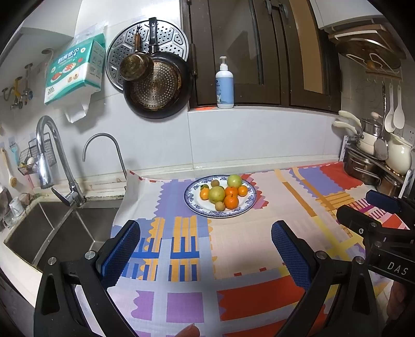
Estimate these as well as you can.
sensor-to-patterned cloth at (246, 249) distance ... 30.4 centimetres
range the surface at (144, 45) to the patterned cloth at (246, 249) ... 64.3 centimetres
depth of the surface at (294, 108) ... 53.8 centimetres
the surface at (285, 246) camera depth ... 8.4 centimetres
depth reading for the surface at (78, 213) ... 47.0 centimetres
